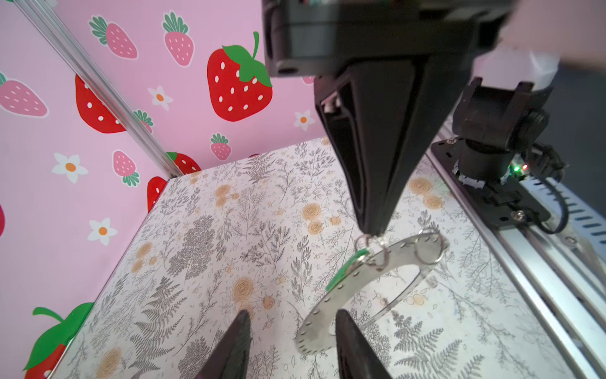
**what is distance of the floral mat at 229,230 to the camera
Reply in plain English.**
The floral mat at 229,230 sits 45.9cm from the camera.

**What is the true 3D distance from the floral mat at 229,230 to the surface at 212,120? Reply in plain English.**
Taking depth into account, the floral mat at 229,230 and the surface at 212,120 are 34.3cm apart.

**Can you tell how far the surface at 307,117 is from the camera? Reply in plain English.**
The z-distance from the camera to the surface at 307,117 is 61.8cm.

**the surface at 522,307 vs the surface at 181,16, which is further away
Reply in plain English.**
Between the surface at 522,307 and the surface at 181,16, the greater distance from the camera belongs to the surface at 181,16.

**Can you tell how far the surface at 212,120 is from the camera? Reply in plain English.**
The distance from the camera to the surface at 212,120 is 62.9cm.

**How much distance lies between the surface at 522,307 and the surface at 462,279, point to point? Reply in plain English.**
The straight-line distance between the surface at 522,307 and the surface at 462,279 is 5.6cm.

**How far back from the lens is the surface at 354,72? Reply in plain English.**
The surface at 354,72 has a depth from the camera of 7.3cm.

